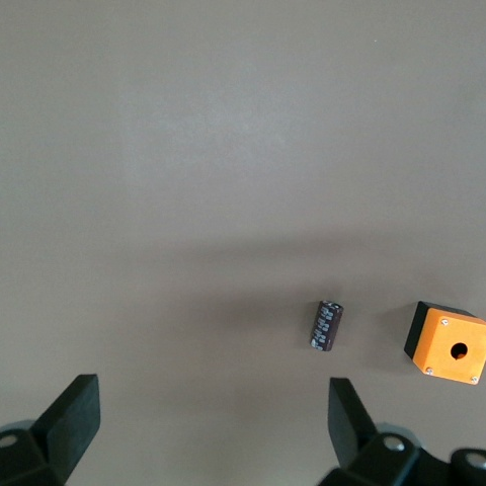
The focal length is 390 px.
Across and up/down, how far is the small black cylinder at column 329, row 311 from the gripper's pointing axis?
12.6 cm right, 6.7 cm down
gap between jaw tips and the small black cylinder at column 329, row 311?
36.9 cm
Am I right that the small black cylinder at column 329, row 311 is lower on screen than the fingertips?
no
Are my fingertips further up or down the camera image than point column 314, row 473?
up
